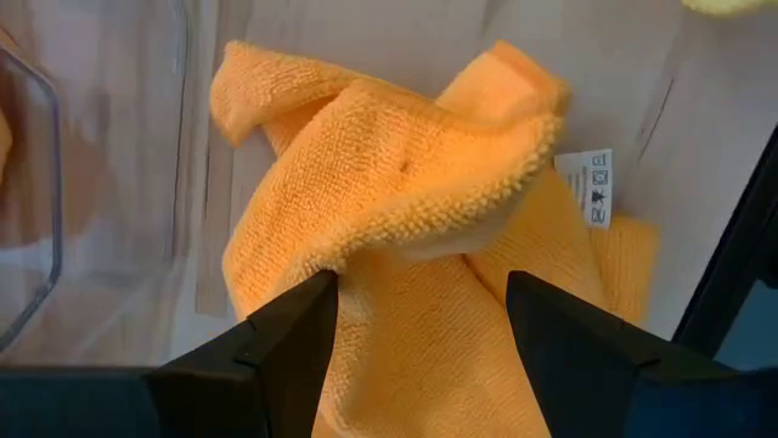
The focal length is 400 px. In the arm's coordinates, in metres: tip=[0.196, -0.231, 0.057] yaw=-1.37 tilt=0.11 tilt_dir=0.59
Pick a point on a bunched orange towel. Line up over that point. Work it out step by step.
Bunched orange towel: pixel (401, 183)
Spot straight below the gripper: (421, 226)
Offset right in the picture ≈ -0.008 m
Offset up in the picture ≈ 0.028 m
Picture right, in the arm's axes = (cos(yaw), sin(yaw)) = (cos(-1.37), sin(-1.37)) = (0.199, -0.980)
Picture up, in the arm's axes = (-sin(yaw), cos(yaw)) = (0.980, 0.199)
Move = offset right * picture right + offset up * picture up = -0.008 * (0.199, -0.980) + 0.028 * (0.980, 0.199) = (0.026, 0.013) m
Target = tip + move = (0.196, -0.231) + (0.026, 0.013) = (0.222, -0.218) m
Length of the move = sqrt(0.026^2 + 0.013^2) = 0.029 m
Lined up before moving (within 0.02 m)? 0.029 >= 0.02, so no
